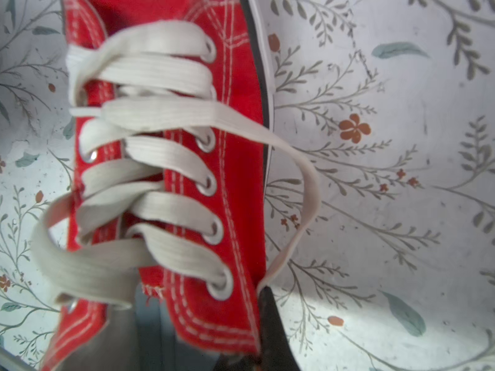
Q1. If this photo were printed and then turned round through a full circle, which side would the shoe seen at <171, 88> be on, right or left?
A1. left

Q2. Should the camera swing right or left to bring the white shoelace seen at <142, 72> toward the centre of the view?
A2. left

